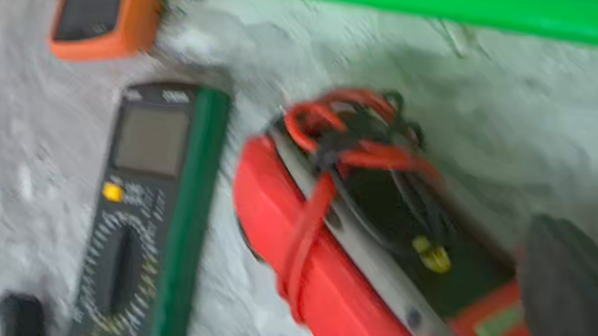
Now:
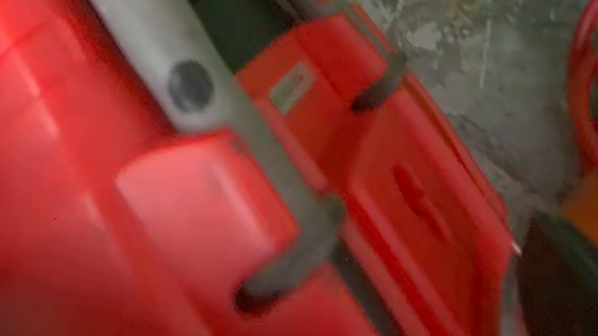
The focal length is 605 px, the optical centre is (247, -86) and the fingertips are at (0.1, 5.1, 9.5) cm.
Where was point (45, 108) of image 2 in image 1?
out of view
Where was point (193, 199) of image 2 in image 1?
out of view
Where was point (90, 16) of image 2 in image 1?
[375, 295]
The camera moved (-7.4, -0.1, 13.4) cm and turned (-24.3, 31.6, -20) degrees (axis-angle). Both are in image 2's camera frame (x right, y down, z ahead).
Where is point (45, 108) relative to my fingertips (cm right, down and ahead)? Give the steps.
Match in image 1: out of view, so can't triangulate
Depth ≈ 7.5 cm
Right of the camera = (x - centre x) * depth / focal length = (45 - 247) * 7.5 / 605 = -2.5 cm
Down from the camera = (y - centre y) * depth / focal length = (108 - (-86)) * 7.5 / 605 = 2.4 cm
From the fingertips = (right, down, depth) - fingertips = (-2.5, 2.4, 7.5) - (0.1, 5.1, 9.5) = (-2.6, -2.7, -2.0) cm
Between the fingers? no
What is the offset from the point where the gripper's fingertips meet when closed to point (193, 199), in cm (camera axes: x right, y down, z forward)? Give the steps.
Match in image 1: out of view, so can't triangulate
Depth ≈ 7.1 cm
Right of the camera ≈ -0.6 cm
Down from the camera ≈ 3.1 cm
From the fingertips = (right, down, depth) - fingertips = (-0.6, 3.1, 7.1) - (0.1, 5.1, 9.5) = (-0.7, -2.0, -2.4) cm
Between the fingers? no
